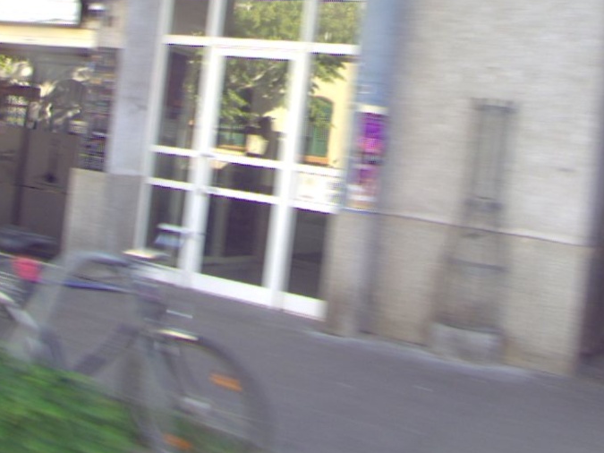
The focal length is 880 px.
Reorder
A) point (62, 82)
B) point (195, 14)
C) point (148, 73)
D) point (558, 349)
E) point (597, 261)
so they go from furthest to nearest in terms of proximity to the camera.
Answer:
point (62, 82) → point (195, 14) → point (148, 73) → point (597, 261) → point (558, 349)

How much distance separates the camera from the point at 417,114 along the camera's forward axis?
25.2ft

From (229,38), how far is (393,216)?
2.42 meters

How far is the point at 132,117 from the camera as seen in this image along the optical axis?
8.84 meters

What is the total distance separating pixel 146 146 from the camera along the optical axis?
29.8ft

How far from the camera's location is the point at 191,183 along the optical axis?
401 inches

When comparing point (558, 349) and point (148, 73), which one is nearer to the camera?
point (558, 349)

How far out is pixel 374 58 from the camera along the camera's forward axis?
24.3ft

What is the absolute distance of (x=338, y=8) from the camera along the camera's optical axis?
8.92 m

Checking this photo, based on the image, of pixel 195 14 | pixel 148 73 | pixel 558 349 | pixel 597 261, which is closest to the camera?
pixel 558 349

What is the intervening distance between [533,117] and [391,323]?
81.1 inches

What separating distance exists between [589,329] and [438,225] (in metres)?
1.53

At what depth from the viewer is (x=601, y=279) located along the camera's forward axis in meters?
7.80

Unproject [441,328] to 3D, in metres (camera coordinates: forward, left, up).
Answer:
(7.34, -1.13, -0.78)

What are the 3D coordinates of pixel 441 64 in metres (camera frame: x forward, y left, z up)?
(7.56, -1.18, 1.34)

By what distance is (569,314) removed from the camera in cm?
713

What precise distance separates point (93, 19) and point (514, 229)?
449 centimetres

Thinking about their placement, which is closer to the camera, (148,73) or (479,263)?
(479,263)

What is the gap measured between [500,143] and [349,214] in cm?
135

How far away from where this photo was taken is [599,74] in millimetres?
7014

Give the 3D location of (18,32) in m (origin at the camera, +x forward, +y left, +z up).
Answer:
(9.42, 3.12, 2.04)

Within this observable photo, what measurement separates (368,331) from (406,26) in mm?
2592
